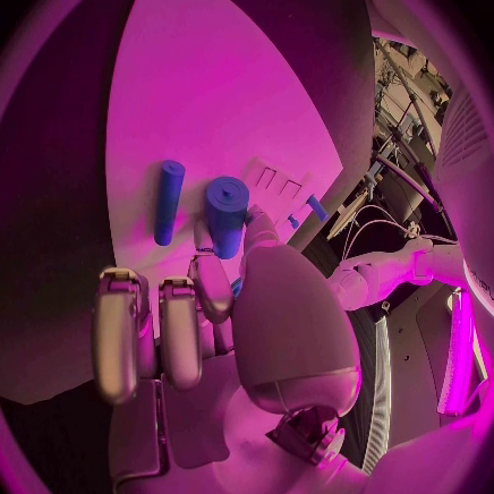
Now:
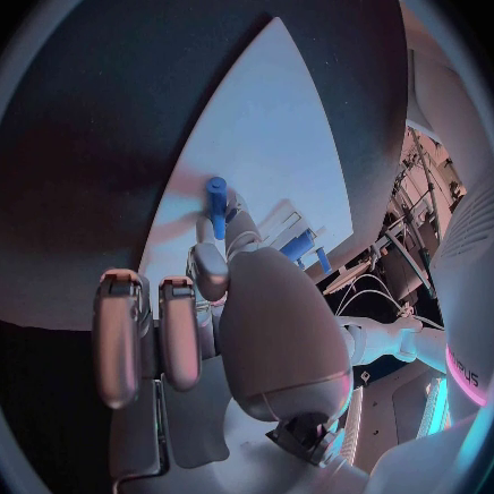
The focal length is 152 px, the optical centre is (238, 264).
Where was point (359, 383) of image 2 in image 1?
[381, 314]
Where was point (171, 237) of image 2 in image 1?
[140, 254]
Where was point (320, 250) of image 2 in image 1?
[311, 199]
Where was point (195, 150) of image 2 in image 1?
[121, 155]
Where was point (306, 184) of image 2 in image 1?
[272, 130]
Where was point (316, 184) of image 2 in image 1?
[285, 126]
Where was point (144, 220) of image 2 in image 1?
[105, 251]
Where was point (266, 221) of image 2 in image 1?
hidden
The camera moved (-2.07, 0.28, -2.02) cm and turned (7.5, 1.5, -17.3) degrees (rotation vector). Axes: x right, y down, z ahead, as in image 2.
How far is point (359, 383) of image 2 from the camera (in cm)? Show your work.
Same point in image 1: (381, 314)
Lens distortion: too large to triangulate
Depth by eye ≈ 203.7 cm
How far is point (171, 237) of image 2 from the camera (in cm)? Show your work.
Same point in image 1: (140, 254)
Lens distortion: too large to triangulate
Depth by eye ≈ 13.4 cm
